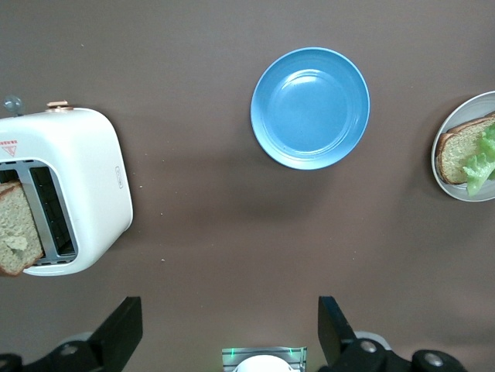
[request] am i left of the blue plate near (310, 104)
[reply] yes
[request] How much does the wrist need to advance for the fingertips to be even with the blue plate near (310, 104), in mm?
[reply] 366 mm.
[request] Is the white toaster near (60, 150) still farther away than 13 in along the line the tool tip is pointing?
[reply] no
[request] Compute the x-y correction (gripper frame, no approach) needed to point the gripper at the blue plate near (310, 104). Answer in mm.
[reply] In gripper coordinates, pointing the fingers straight at the blue plate near (310, 104) calls for a shift of 113 mm right and 176 mm up.
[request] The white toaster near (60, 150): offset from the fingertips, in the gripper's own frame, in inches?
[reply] It's 9.0 in left, 3.6 in up and 8.6 in forward.
